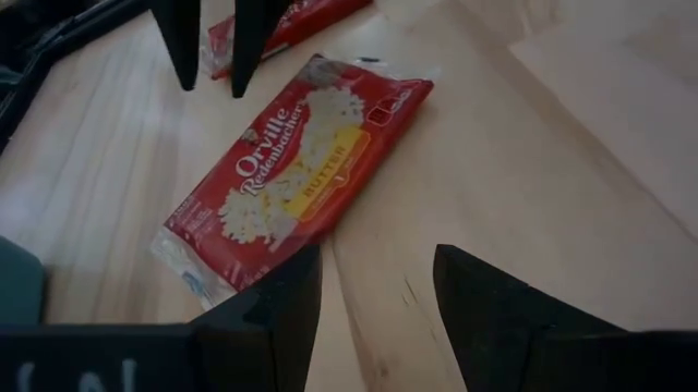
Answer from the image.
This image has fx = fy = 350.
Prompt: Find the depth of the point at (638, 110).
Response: 0.169 m

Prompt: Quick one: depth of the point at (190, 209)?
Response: 0.227 m

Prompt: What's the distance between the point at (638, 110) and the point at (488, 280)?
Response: 0.156 m

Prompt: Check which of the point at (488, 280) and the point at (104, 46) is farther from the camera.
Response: the point at (104, 46)

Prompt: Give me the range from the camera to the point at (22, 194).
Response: 0.349 m

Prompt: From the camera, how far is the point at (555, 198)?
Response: 0.160 m

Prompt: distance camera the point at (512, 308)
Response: 0.066 m

